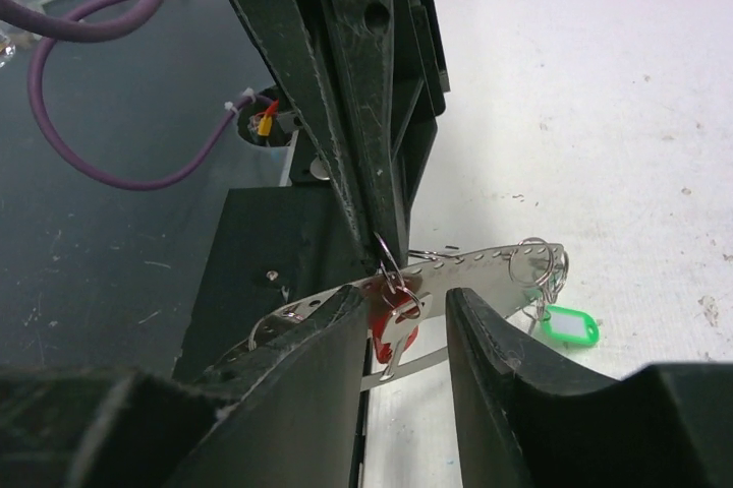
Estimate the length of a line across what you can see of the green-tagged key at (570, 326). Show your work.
Physical size ≈ 3.8 cm
Edges: (543, 320), (598, 333)
Apparent size = √((598 − 543)² + (333 − 320)²) = 57 px
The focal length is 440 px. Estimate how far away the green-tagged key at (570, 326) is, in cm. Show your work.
Depth = focal length × physical size ÷ apparent size = 440 × 3.8 ÷ 57 = 29.3 cm
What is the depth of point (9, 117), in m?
0.47
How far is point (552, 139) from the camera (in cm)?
38.8
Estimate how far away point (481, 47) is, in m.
0.47
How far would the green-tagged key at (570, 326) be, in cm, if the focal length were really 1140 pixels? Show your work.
Depth = focal length × physical size ÷ apparent size = 1140 × 3.8 ÷ 57 = 76.0 cm
